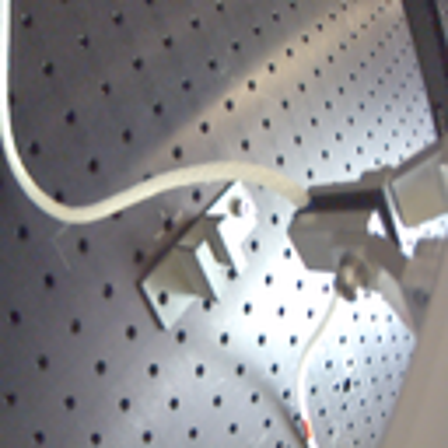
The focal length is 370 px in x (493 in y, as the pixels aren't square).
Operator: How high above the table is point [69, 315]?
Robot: around 0.000m
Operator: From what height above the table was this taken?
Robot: around 0.203m
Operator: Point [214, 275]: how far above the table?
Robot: around 0.029m
